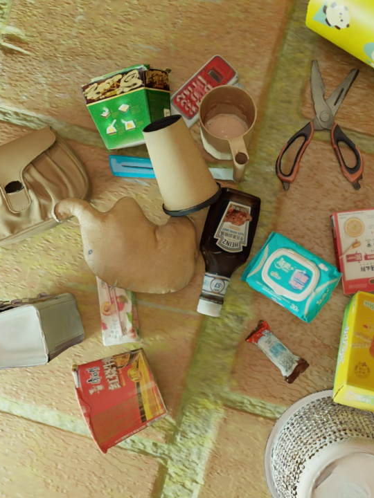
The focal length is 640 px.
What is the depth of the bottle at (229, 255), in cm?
97.5
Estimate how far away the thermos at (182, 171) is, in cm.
91.8
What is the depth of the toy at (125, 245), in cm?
93.8
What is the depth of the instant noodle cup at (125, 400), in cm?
93.7
